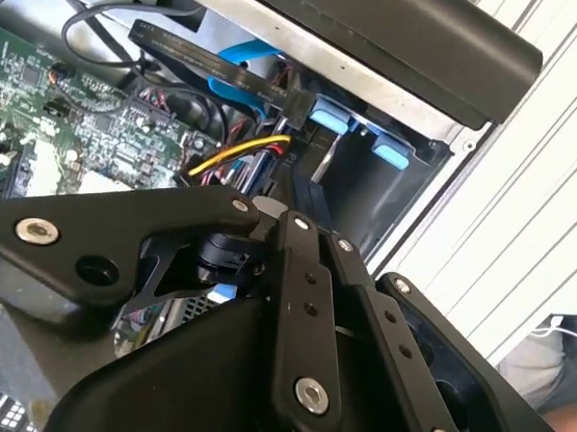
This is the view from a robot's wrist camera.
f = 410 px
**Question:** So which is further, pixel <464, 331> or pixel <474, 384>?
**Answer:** pixel <464, 331>

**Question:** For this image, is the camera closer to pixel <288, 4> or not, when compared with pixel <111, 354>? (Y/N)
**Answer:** N

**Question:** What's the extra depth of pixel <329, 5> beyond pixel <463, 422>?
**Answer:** 2 inches

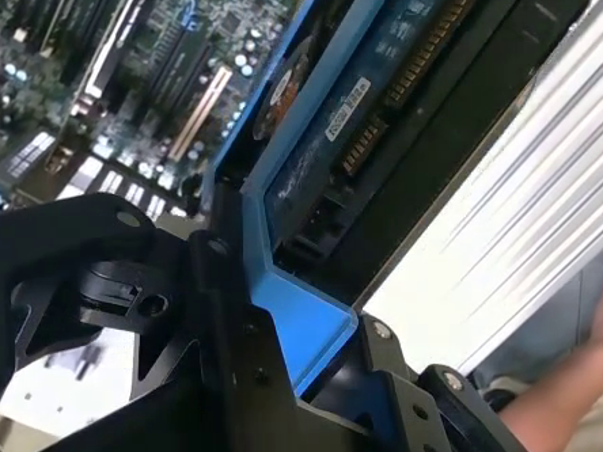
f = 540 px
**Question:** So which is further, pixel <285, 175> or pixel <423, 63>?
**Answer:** pixel <285, 175>

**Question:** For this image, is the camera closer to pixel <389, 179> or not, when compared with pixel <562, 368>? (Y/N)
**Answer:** Y

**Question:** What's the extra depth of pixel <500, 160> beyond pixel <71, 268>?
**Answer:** 16 inches

